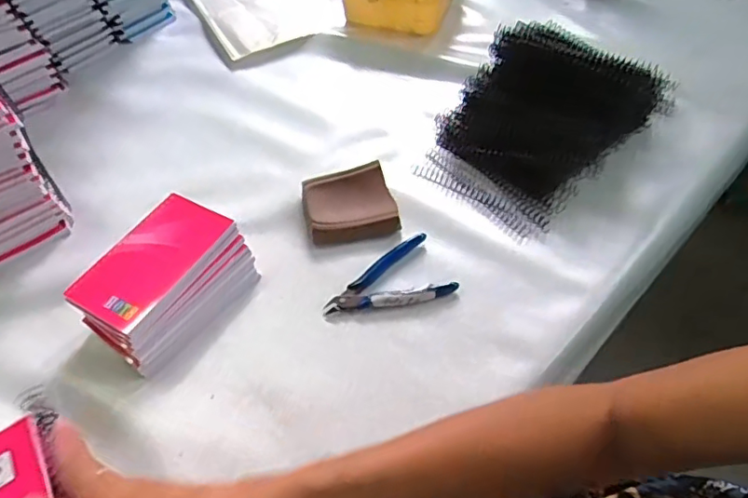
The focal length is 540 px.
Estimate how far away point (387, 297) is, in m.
0.490
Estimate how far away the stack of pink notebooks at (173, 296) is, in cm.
48.4
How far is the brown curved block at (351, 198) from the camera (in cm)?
54.6
